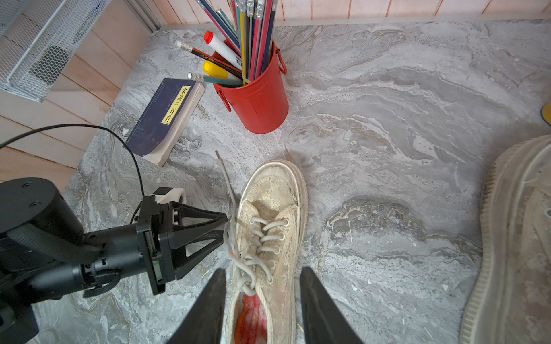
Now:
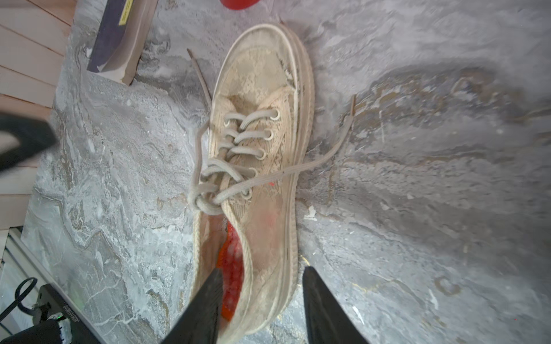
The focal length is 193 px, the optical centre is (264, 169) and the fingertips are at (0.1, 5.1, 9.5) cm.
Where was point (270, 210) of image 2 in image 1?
[282, 290]
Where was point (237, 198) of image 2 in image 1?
[265, 283]
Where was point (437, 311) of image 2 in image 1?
out of view
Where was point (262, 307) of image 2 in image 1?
out of view
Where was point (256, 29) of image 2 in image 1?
[275, 165]
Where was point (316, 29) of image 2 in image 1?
[308, 160]
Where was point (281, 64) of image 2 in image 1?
[290, 190]
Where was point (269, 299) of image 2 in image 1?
out of view
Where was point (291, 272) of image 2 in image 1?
[292, 338]
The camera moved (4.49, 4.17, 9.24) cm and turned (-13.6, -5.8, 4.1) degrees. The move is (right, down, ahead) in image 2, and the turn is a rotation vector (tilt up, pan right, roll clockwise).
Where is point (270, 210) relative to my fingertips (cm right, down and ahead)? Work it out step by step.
Same point in image 1: (282, 290)
Lens distortion: small
With the camera's turn undone = (282, 290) rotated by (13.6, 5.8, -4.1) degrees = (305, 233)
Parallax in x = 305 - 270 = 35 px
Pixels from centre = 305 - 264 = 41 px
Depth = (focal length · move right - pixels from centre · move ahead) / parallax = (193 · 4.49 - 41 · 9.24) / 35 = (866.57 - 378.84) / 35 = 487.73 / 35 = 13.9 cm
Right of the camera ≈ 0.4 cm
Down from the camera ≈ 2.7 cm
Offset = (right, down, depth) - fingertips = (0.4, 2.7, 13.9) - (0.1, 5.1, 9.5) = (0.3, -2.4, 4.4) cm
Would the fingertips close on that exact spot? no
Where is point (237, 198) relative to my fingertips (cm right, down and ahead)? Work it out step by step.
Same point in image 1: (265, 283)
Lens distortion: small
With the camera's turn undone = (265, 283) rotated by (13.6, 5.8, -4.1) degrees = (289, 227)
Parallax in x = 289 - 237 = 52 px
Pixels from centre = 289 - 264 = 25 px
Depth = (focal length · move right - pixels from centre · move ahead) / parallax = (193 · 4.49 - 25 · 9.24) / 52 = (866.57 - 231) / 52 = 635.57 / 52 = 12.2 cm
Right of the camera = (x - centre x) · depth / focal length = (237 - 264) · 12.2 / 193 = -1.7 cm
Down from the camera = (y - centre y) · depth / focal length = (198 - 169) · 12.2 / 193 = 1.8 cm
Offset = (right, down, depth) - fingertips = (-1.7, 1.8, 12.2) - (0.1, 5.1, 9.5) = (-1.8, -3.3, 2.7) cm
Would the fingertips close on that exact spot? no
